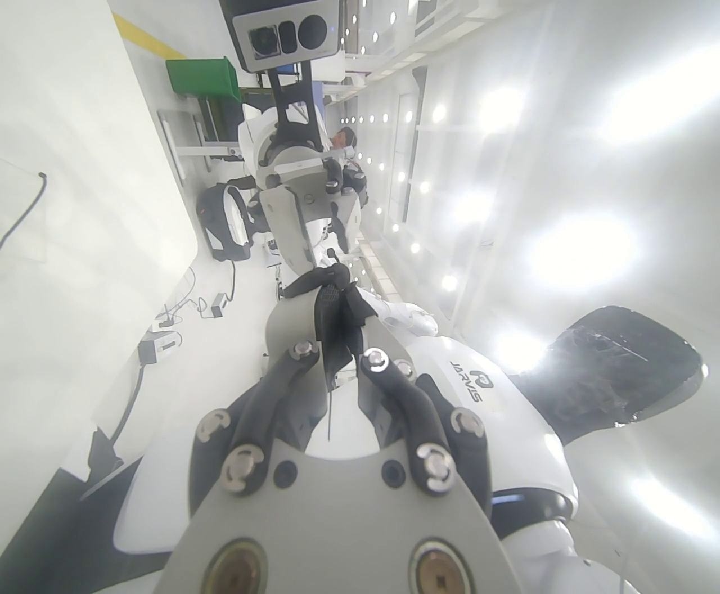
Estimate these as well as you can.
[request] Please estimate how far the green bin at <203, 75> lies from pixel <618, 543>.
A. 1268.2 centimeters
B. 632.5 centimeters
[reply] B
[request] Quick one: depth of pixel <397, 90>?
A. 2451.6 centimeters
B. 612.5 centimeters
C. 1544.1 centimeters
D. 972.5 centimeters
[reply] B
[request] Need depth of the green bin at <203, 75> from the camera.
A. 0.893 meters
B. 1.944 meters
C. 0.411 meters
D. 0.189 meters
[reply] B
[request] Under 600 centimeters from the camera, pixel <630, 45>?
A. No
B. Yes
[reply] B
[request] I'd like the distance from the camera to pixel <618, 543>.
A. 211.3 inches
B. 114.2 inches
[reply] B
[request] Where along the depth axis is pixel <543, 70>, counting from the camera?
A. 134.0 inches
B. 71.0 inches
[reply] A
